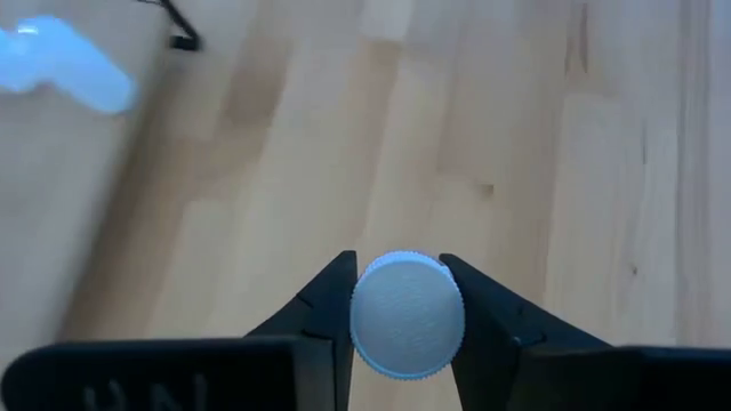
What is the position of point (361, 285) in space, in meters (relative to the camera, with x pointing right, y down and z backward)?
(-0.002, 0.017, -0.084)

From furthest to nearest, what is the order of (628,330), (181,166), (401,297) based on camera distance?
1. (181,166)
2. (628,330)
3. (401,297)

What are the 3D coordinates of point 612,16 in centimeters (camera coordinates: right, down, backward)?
(21.9, -17.3, -32.8)

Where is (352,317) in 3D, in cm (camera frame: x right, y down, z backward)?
(-0.4, 2.3, -7.9)

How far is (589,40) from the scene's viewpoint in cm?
32.2

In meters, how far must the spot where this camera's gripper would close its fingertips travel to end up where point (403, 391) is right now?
0.18

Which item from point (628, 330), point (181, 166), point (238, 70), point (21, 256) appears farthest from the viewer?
point (238, 70)

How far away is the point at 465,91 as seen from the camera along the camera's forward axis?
12.28 inches

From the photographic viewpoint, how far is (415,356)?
0.08m

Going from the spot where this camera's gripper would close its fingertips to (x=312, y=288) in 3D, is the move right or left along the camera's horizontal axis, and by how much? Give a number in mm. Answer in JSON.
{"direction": "left", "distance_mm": 22}

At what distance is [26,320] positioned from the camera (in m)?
0.23

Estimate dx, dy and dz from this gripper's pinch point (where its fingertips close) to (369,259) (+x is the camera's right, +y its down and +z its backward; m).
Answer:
(-0.010, 0.019, -0.170)

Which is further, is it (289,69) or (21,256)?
(289,69)

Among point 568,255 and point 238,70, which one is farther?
point 238,70

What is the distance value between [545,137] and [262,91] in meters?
0.24

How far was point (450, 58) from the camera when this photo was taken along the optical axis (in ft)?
1.05

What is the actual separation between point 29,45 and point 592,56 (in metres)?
0.40

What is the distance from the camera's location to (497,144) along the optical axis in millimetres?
300

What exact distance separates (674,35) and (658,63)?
0.03 metres

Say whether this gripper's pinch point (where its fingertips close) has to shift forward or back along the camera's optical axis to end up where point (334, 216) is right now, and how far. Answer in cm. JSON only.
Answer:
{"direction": "forward", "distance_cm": 17.8}

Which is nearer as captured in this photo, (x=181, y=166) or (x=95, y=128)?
(x=95, y=128)

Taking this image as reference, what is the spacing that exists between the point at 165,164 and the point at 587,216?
13.35 inches

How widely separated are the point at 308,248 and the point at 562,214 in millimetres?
198

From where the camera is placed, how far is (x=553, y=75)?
314 millimetres

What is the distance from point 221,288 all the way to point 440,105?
0.745 ft

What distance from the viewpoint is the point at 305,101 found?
0.31 meters

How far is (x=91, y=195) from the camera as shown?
0.25 meters
